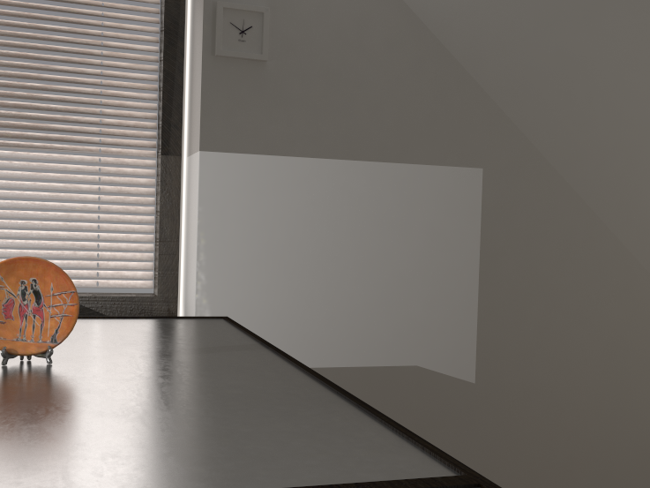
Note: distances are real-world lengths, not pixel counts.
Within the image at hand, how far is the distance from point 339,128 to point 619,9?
1306 mm

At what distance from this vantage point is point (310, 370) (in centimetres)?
143

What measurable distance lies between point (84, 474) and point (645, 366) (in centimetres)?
300

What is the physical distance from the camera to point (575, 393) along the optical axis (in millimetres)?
3206

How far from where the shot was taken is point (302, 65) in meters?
2.80

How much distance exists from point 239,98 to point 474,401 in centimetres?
147

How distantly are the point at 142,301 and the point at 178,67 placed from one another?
0.88m

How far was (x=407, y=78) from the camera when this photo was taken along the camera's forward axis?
2929 mm

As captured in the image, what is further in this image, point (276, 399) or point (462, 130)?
point (462, 130)

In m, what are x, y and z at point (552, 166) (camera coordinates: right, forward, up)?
(0.91, 3.13, 0.31)

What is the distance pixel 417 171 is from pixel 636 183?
100 cm

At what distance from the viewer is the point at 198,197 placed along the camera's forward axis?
8.87 feet

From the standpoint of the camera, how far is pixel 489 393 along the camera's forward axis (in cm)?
308

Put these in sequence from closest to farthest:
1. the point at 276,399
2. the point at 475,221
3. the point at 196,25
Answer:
1. the point at 276,399
2. the point at 196,25
3. the point at 475,221

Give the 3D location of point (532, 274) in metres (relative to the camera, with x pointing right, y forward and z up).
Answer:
(0.83, 3.12, -0.12)

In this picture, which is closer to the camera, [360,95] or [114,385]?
[114,385]

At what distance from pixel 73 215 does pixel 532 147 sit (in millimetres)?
1773

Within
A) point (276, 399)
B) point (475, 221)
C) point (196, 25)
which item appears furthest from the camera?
point (475, 221)

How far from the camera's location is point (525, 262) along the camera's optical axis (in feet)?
10.2

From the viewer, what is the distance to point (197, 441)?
95 cm

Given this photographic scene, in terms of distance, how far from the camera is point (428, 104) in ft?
9.71

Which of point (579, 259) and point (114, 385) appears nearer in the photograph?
point (114, 385)

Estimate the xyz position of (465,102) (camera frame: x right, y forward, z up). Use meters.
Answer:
(0.54, 3.01, 0.54)
